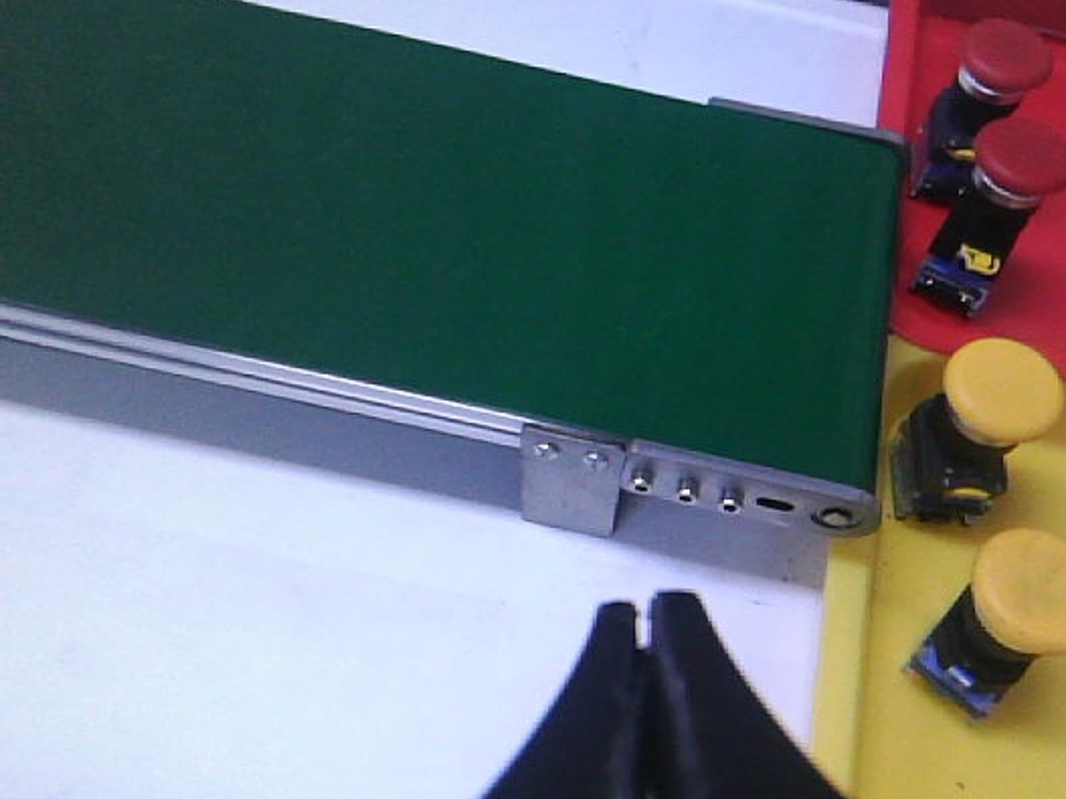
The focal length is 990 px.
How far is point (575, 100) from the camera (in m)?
0.37
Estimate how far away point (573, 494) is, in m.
0.33
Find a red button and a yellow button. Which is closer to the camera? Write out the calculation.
Red button: pixel (1022, 154), depth ≈ 36.9 cm
Yellow button: pixel (1036, 587), depth ≈ 28.5 cm
Compare the depths: 28.5 < 36.9
Closer: yellow button
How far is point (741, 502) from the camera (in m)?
0.31
